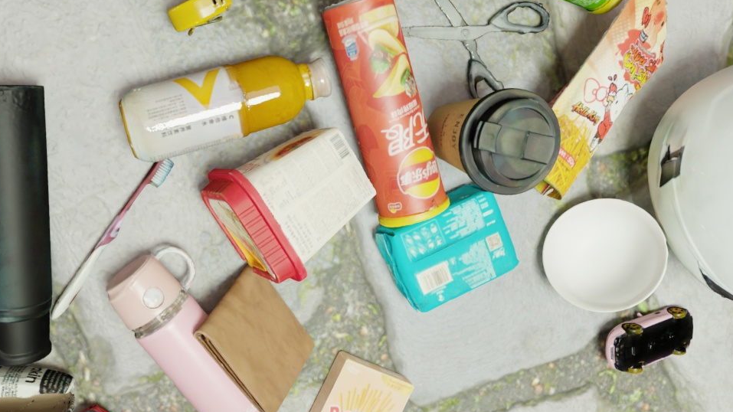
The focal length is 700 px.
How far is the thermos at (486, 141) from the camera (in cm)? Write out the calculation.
Edge pixels: (431, 139), (560, 139)
Physical size parallel to the image plane ≈ 12.0 cm
Apparent size = 560 − 431 = 129 px
Distance = focal length × physical size ÷ apparent size = 700 × 12.0 ÷ 129 = 65.1 cm
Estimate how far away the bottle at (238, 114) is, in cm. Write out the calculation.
Edge pixels: (125, 130), (330, 78)
Physical size parallel to the image plane ≈ 19.2 cm
Apparent size = √((330 − 125)² + (130 − 78)²) = 211 px
Distance = focal length × physical size ÷ apparent size = 700 × 19.2 ÷ 211 = 63.7 cm
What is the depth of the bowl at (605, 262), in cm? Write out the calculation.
Edge pixels: (542, 255), (668, 255)
Physical size parallel to the image plane ≈ 13.3 cm
Apparent size = 668 − 542 = 126 px
Distance = focal length × physical size ÷ apparent size = 700 × 13.3 ÷ 126 = 73.9 cm
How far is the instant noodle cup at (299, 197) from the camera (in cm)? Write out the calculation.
Edge pixels: (227, 238), (357, 157)
Physical size parallel to the image plane ≈ 14.1 cm
Apparent size = √((357 − 227)² + (238 − 157)²) = 153 px
Distance = focal length × physical size ÷ apparent size = 700 × 14.1 ÷ 153 = 64.5 cm
